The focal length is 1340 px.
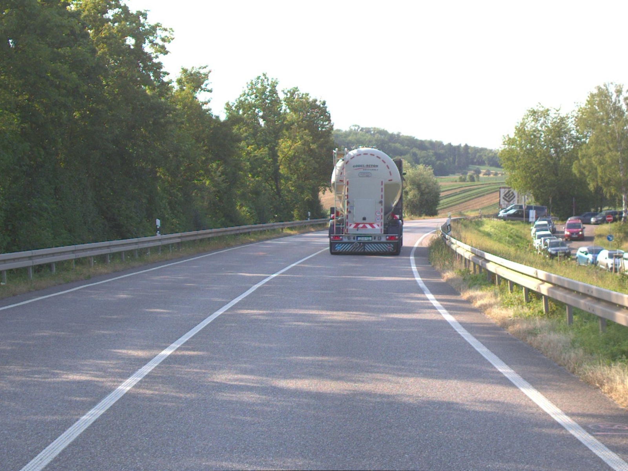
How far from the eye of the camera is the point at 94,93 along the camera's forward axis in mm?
41924

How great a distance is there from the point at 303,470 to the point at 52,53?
88.2ft

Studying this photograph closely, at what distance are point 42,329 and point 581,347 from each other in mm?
7087

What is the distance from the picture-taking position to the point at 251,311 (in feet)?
70.4

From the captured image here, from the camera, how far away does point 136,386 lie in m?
12.0

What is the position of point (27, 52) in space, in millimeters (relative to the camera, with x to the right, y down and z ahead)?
(-7245, -4598, 34011)

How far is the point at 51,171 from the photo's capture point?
42016 mm

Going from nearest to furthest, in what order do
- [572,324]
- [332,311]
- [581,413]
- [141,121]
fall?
[581,413] < [572,324] < [332,311] < [141,121]

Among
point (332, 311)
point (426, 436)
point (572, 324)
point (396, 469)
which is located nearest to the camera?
point (396, 469)

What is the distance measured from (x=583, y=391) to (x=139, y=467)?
5205 mm

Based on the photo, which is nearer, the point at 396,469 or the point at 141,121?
the point at 396,469

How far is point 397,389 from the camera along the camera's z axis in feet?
39.6

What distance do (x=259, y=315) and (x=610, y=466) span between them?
12486 mm

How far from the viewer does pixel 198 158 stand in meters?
58.9

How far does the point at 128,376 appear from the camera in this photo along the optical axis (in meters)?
12.8

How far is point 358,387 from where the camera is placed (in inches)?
474

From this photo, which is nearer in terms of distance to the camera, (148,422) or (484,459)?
(484,459)

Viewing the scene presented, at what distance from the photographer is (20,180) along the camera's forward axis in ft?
130

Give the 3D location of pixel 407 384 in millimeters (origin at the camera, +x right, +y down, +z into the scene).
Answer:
(863, 1364, 12417)

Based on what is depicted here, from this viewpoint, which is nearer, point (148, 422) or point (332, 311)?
point (148, 422)

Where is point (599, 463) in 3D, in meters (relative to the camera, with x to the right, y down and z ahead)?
(1.80, 1.43, 8.49)

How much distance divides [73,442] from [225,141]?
55.4 metres

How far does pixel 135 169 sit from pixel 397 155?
37.3 feet
